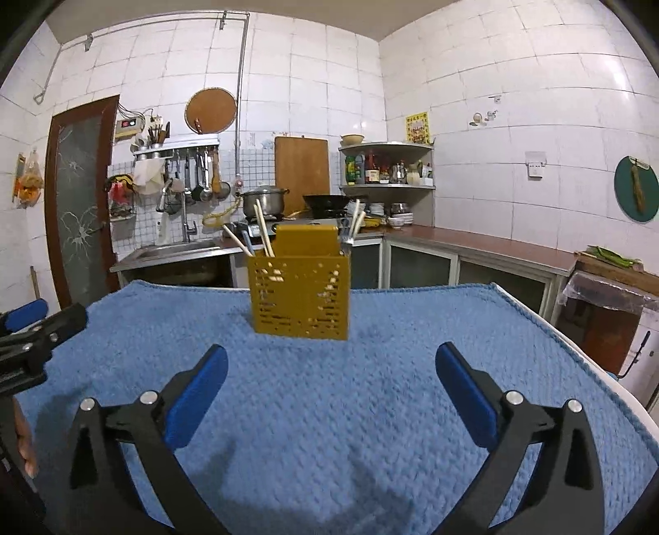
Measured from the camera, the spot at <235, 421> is 0.215 m away.
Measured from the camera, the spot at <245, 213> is 1.364 m away.
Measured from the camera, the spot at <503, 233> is 1.346 m away.
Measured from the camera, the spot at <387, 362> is 0.317 m away.
